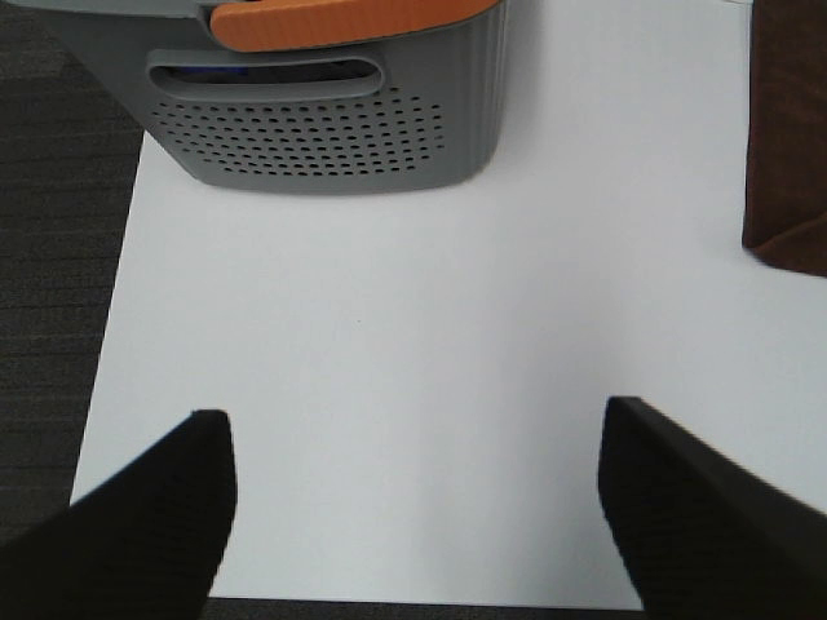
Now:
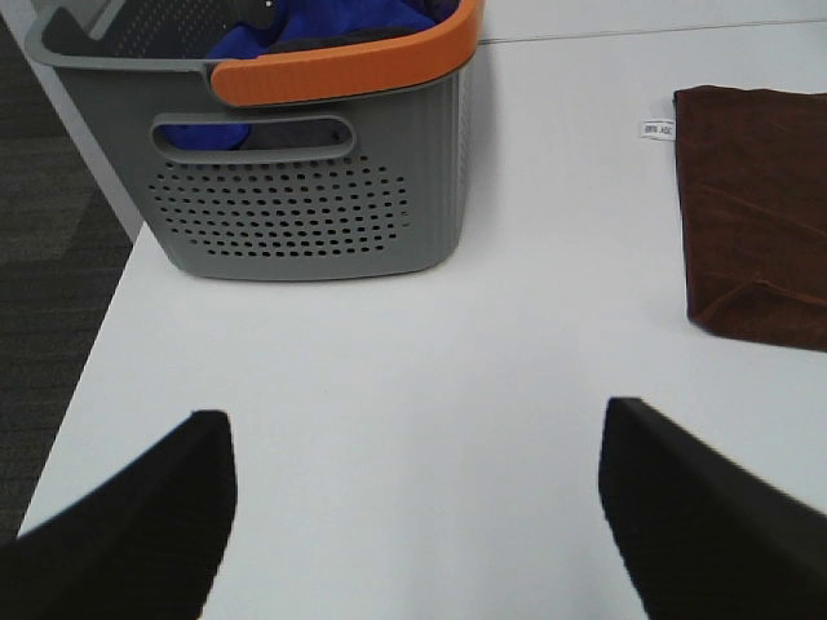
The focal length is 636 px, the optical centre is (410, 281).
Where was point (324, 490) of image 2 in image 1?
[364, 427]
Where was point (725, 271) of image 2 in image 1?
[790, 188]
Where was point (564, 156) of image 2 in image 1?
[620, 26]
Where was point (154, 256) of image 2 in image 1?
[166, 163]
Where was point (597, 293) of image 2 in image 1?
[645, 213]
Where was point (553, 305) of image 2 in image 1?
[597, 227]
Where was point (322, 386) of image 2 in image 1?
[355, 317]
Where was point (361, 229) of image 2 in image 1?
[390, 152]
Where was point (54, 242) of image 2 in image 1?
[50, 56]
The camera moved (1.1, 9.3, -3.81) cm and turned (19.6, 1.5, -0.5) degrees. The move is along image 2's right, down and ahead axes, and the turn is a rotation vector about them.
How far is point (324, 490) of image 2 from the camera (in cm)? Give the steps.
In image 1: (364, 427)
Lens distortion: small
With the camera's turn undone = (364, 427) rotated by (-19.6, -1.5, 0.5) degrees = (336, 687)
Disparity in y = 687 − 490 = 197 px
Pixels from centre = 687 − 281 = 406 px
Depth = (focal length × move down − pixels from centre × move ahead) / disparity = (636 × 9.3 − 406 × (-3.81)) / 197 = (5914.8 − (-1546.86)) / 197 = 7461.66 / 197 = 37.9 cm
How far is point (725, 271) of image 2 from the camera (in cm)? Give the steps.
In image 1: (790, 188)
Lens distortion: small
With the camera's turn undone = (790, 188) rotated by (-19.6, -1.5, 0.5) degrees = (771, 411)
Disparity in y = 411 − 271 = 140 px
Pixels from centre = 411 − 281 = 130 px
Depth = (focal length × move down − pixels from centre × move ahead) / disparity = (636 × 9.3 − 130 × (-3.81)) / 140 = (5914.8 − (-495.3)) / 140 = 6410.1 / 140 = 45.8 cm
